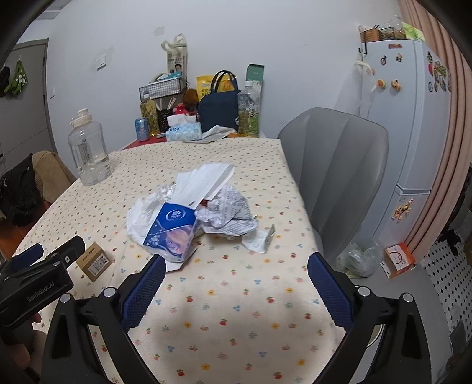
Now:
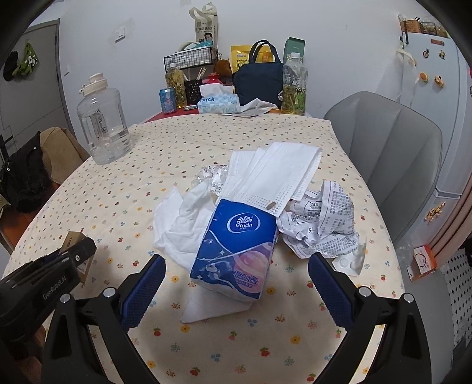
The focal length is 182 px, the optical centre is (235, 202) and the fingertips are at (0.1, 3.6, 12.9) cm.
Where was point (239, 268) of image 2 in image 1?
[169, 238]
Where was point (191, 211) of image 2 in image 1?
[147, 211]
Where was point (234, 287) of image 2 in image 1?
[167, 250]
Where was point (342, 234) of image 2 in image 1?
[242, 219]
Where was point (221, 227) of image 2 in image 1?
[162, 217]
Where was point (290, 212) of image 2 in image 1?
[207, 208]
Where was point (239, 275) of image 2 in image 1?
[169, 242]
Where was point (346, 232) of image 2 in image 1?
[244, 218]
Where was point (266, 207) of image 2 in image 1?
[188, 204]
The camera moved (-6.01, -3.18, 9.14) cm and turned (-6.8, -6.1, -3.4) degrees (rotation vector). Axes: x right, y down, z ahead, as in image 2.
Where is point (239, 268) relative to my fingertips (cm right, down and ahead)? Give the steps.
Match in image 1: (169, 238)
Lens distortion: small
Without the rotation = (169, 238) rotated by (6.8, 6.1, 3.4) degrees = (190, 212)
Parallax in y = 212 - 268 = -56 px
Pixels from centre = 212 - 202 = 10 px
Depth = (focal length × move down - pixels from centre × move ahead) / parallax = (182 × (-3.18) - 10 × 9.14) / (-56) = (-578.76 - 91.4) / (-56) = -670.16 / (-56) = 12.0 cm
Right of the camera ≈ 0.3 cm
Down from the camera ≈ 4.6 cm
From the fingertips = (right, down, depth) - fingertips = (0.3, 4.6, 12.0) - (0.1, 3.6, 12.9) = (0.2, 1.0, -0.9) cm
Between the fingers? yes
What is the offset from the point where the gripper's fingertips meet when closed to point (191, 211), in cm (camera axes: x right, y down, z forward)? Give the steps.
Match in image 1: (147, 211)
Lens distortion: small
Without the rotation = (147, 211) rotated by (6.8, 6.1, 3.4) degrees = (170, 185)
Parallax in y = 185 - 211 = -26 px
Pixels from centre = 185 - 202 = -17 px
Depth = (focal length × move down - pixels from centre × move ahead) / parallax = (182 × (-3.18) - (-17) × 9.14) / (-26) = (-578.76 - (-155.38)) / (-26) = -423.38 / (-26) = 16.3 cm
Right of the camera ≈ -4.1 cm
Down from the camera ≈ 0.8 cm
From the fingertips = (right, down, depth) - fingertips = (-4.1, 0.8, 16.3) - (0.1, 3.6, 12.9) = (-4.2, -2.8, 3.4) cm
Between the fingers? no
